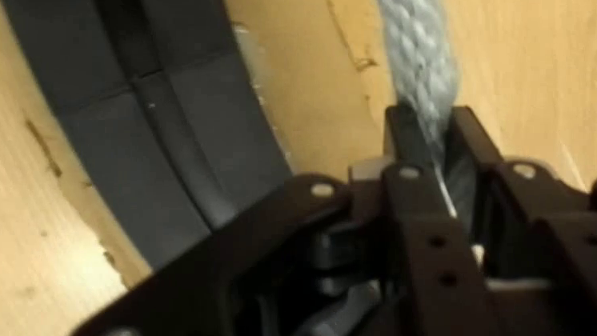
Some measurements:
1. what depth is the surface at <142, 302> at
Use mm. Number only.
95
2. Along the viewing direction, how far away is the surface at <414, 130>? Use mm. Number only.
152
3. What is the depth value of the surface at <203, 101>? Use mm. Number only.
204
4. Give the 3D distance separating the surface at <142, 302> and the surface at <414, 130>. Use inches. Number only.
3.3
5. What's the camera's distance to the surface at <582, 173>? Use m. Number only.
0.371
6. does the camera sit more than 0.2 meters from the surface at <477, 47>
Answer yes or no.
yes
